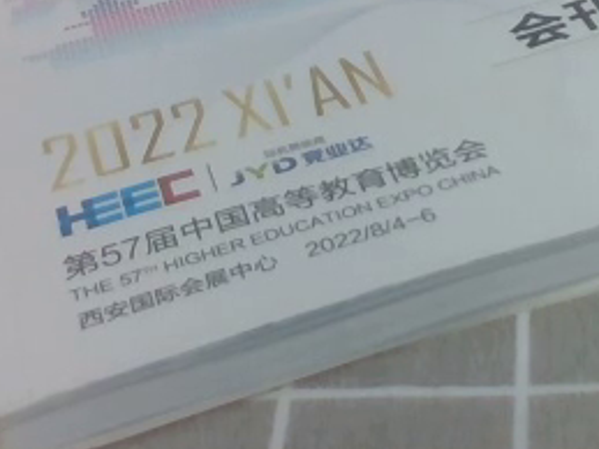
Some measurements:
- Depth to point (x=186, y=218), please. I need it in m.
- 0.304m.
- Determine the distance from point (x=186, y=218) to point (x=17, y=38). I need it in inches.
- 3.5in.
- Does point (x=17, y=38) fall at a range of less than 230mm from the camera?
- Nope.
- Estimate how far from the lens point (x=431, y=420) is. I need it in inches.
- 10.9in.
